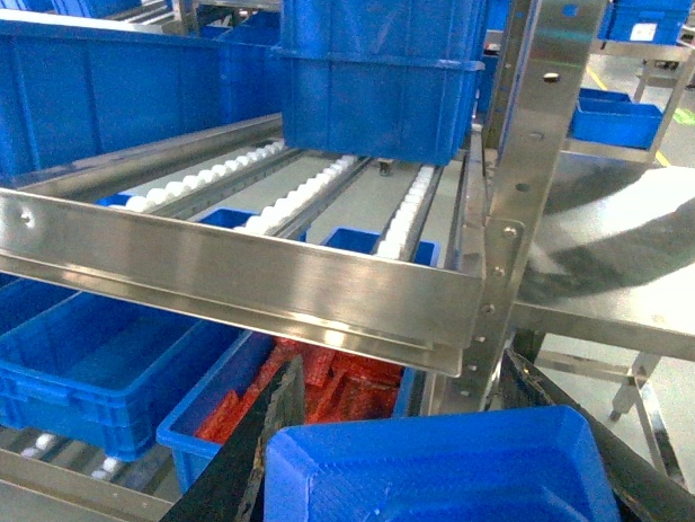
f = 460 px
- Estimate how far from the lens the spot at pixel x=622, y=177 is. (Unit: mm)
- 937 mm
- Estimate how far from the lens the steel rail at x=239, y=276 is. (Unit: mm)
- 415 mm
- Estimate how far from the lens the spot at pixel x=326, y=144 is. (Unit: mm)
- 851 mm
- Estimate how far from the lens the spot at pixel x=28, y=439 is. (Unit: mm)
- 871 mm
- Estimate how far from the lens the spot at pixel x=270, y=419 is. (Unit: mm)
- 72 mm
